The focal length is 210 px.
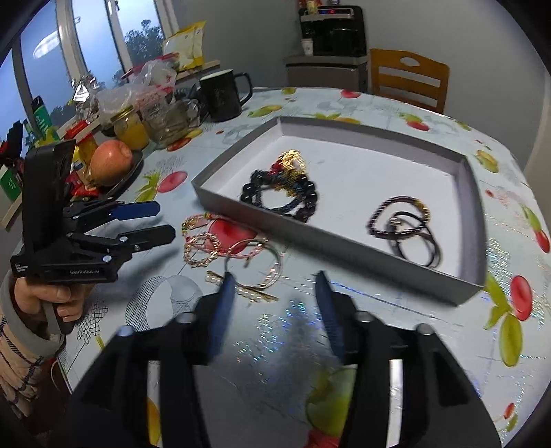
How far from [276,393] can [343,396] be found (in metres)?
0.045

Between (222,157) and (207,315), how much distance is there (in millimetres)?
214

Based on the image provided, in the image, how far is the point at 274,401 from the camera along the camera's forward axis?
10.5 centimetres

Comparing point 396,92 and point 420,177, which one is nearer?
point 420,177

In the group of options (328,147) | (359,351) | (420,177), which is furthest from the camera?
(328,147)

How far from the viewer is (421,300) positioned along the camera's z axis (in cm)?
13.0

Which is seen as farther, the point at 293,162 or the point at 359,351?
the point at 293,162

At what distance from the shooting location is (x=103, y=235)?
25.1 cm

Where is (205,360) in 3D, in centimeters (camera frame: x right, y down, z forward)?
(-2.6, 5.1, 6.6)

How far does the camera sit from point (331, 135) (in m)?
0.282

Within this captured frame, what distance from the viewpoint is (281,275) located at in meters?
0.171

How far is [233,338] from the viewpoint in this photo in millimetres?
141

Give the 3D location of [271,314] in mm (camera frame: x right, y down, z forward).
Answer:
(-1, 66, 150)

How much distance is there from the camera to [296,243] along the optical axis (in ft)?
0.609

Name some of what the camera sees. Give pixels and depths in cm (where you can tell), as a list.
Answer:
- black beads [283, 196]: 22.9 cm
- pearl clip [248, 291]: 16.6 cm
- dark bracelet [399, 216]

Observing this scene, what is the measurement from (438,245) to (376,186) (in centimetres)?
9.7

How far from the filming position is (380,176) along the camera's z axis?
225mm

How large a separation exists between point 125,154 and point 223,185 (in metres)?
0.239
